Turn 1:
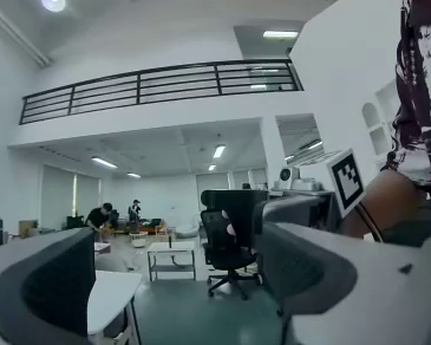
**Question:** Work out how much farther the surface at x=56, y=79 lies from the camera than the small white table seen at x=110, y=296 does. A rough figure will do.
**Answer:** That's about 228 cm.

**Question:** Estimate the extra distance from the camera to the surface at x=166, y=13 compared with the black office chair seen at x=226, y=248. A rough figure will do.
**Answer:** Around 89 cm deeper.

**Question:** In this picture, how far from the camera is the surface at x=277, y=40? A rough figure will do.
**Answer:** About 505 cm.

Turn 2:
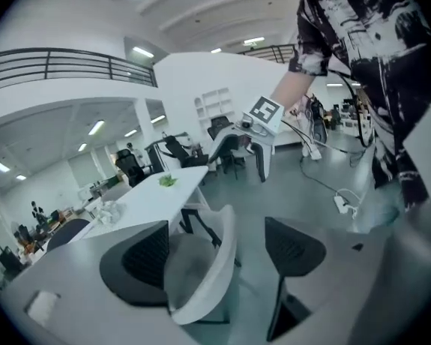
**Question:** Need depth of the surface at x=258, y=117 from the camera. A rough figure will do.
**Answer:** 23 cm.

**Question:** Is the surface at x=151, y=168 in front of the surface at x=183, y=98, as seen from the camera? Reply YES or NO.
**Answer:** YES

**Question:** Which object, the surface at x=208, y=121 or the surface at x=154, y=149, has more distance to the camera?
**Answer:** My answer is the surface at x=208, y=121.

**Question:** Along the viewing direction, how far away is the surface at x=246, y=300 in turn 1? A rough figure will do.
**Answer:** That's 204 cm.

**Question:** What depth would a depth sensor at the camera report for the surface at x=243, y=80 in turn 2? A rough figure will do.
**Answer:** The depth is 237 cm.

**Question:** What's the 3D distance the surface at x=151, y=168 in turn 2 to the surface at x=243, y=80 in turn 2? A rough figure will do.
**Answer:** That's roughly 327 cm.

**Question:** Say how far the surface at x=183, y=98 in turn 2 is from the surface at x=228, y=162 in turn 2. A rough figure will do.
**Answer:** ~245 cm

